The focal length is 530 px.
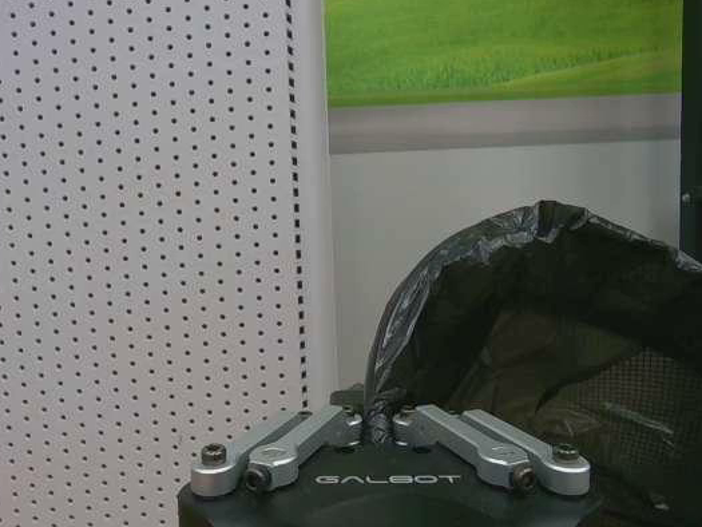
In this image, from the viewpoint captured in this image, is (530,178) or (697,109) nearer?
(697,109)

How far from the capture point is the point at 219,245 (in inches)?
18.68

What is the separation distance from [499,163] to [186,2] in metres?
0.679

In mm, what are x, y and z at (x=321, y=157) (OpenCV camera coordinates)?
(-28, -99, 495)

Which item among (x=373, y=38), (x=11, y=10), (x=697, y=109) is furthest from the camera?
(x=373, y=38)

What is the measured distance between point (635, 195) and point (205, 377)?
0.880m

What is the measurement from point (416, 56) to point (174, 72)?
623mm

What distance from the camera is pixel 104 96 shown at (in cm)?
46.4

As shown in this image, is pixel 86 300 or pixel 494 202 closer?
pixel 86 300

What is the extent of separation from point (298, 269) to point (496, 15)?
0.745 meters

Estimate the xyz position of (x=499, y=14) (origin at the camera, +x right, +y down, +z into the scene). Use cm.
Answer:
(27.2, -45.7, 97.6)

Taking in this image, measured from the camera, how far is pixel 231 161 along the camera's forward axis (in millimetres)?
467

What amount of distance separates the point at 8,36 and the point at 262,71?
22.6 centimetres

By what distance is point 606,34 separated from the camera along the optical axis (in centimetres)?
97.9

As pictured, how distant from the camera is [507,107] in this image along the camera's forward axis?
3.235 ft

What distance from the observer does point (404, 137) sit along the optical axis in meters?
0.989

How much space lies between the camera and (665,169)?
0.995 meters

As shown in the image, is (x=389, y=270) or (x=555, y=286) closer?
(x=555, y=286)

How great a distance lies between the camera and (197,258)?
471 mm

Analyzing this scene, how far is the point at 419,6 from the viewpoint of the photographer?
0.975m

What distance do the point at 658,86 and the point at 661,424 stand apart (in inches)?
35.81

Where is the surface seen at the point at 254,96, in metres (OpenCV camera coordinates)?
(-0.085, -0.146, 0.465)

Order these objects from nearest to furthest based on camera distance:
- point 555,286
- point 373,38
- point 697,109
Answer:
point 555,286
point 697,109
point 373,38
